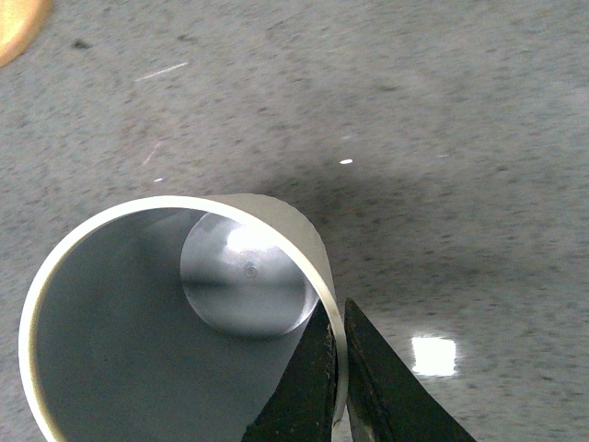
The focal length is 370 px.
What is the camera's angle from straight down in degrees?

Roughly 12°

